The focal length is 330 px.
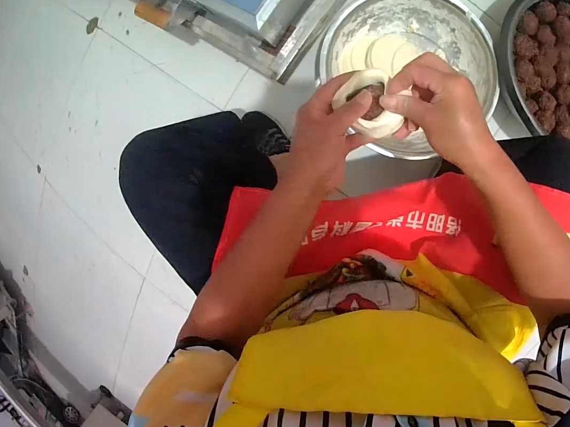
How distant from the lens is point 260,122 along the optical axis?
779mm

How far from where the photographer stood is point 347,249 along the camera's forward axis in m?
0.505

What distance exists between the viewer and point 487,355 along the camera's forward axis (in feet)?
0.703

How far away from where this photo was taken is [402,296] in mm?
365

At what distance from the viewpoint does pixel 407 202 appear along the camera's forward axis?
1.481ft

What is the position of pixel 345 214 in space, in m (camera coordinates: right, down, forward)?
(0.082, 0.002, 0.435)

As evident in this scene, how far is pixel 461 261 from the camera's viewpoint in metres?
0.381

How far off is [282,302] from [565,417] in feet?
1.187

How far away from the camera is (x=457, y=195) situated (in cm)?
41.9

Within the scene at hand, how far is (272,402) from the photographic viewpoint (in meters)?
0.193

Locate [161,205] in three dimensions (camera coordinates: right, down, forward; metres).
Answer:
(-0.161, -0.010, 0.399)

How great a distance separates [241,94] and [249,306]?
2.023 ft

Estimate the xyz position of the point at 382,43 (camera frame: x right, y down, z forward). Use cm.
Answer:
(20.1, -38.0, 62.9)

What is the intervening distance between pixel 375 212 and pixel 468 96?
0.759ft

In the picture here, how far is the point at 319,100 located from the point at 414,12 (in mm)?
522

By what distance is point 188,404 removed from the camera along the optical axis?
0.219 m
